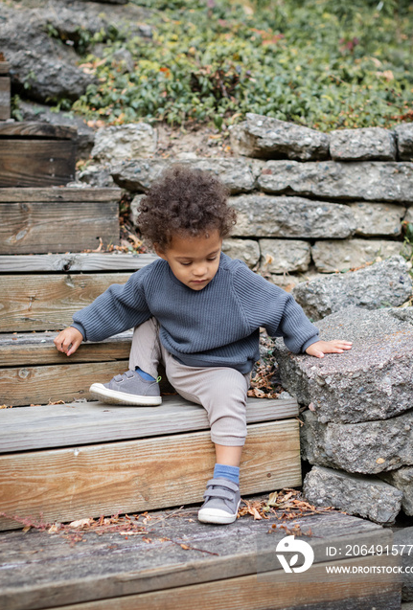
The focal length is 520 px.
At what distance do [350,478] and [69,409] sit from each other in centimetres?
122

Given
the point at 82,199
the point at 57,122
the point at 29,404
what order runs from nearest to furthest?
the point at 29,404 < the point at 82,199 < the point at 57,122

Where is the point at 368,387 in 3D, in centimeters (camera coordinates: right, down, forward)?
(65, 33, 205)

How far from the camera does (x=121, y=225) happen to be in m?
3.49

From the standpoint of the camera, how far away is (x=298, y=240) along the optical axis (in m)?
3.48

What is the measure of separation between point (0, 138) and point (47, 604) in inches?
114

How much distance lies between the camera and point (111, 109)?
408 cm

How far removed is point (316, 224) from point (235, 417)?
5.83 feet

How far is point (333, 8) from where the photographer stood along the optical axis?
6.49 m

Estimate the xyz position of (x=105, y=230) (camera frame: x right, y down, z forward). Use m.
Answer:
(-0.62, -0.46, 3.19)

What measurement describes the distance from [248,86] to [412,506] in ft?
10.5

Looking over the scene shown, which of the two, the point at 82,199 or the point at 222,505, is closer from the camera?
the point at 222,505

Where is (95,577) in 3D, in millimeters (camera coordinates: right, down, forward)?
(-333, 819, 1557)

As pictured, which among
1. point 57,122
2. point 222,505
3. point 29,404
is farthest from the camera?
point 57,122

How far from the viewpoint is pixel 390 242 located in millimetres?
3581

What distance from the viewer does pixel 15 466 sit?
194 cm

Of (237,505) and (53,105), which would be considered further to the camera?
(53,105)

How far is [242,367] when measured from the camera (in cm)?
233

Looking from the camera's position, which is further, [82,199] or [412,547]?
[82,199]

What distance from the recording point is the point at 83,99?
4148mm

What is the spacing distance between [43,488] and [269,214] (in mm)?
2167

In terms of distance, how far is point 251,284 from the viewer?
91.5 inches

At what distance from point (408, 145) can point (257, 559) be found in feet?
9.55
